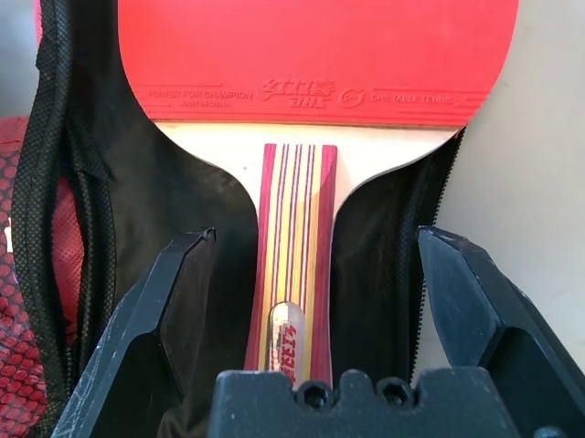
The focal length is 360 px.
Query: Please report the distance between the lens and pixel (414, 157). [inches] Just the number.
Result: 4.6
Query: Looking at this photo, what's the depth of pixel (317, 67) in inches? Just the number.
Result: 4.8
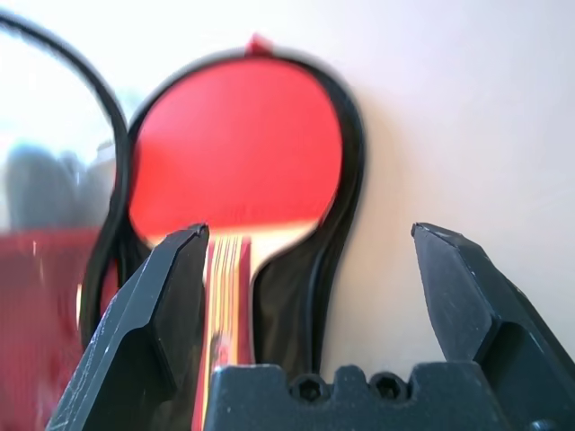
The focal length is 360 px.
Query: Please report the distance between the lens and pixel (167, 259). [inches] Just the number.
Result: 3.9
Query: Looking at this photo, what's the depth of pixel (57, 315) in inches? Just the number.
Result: 7.8
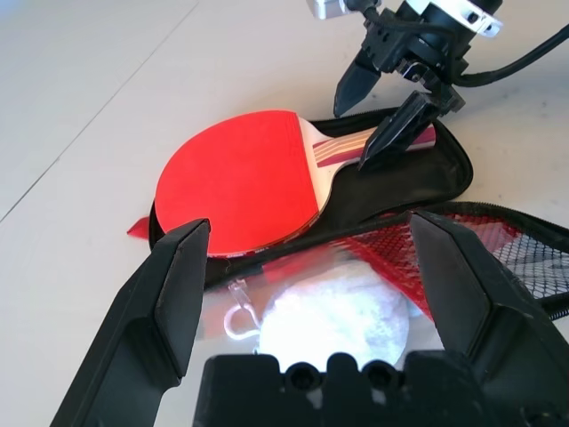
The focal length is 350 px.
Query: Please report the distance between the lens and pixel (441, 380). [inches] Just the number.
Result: 2.4
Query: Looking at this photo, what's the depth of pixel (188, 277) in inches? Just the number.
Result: 4.1
